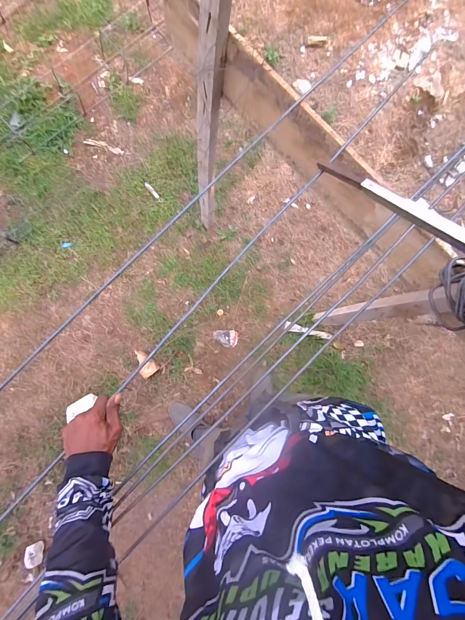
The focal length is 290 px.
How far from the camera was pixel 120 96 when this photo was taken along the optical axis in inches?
54.97

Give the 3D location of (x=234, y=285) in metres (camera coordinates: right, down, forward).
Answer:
(0.008, -0.113, 1.353)

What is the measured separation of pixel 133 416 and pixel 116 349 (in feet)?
1.00

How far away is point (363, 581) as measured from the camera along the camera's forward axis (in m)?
0.19

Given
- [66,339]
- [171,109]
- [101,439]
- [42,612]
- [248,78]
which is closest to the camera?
[42,612]

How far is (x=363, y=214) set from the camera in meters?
0.68

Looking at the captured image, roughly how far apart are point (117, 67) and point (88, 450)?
1698 mm

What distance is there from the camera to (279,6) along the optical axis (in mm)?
1481

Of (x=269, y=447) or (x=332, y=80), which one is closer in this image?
(x=269, y=447)

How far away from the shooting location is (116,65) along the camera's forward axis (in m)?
1.39

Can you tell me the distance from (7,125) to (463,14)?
7.484 feet

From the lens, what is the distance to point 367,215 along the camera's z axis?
0.67 meters

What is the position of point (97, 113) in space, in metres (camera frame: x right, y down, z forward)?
(-0.645, -0.939, 1.388)

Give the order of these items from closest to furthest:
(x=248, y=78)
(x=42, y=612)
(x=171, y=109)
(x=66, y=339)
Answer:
(x=42, y=612) < (x=248, y=78) < (x=66, y=339) < (x=171, y=109)

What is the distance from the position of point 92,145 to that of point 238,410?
1.42m

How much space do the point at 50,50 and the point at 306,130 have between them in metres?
1.57

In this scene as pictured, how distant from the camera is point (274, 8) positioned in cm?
148.3

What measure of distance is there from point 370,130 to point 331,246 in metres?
0.63

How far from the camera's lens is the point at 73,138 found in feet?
4.55

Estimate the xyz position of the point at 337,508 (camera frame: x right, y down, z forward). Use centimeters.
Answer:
(9.4, 17.7, 26.0)

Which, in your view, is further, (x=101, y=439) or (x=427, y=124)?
(x=427, y=124)

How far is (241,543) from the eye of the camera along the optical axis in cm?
26.5
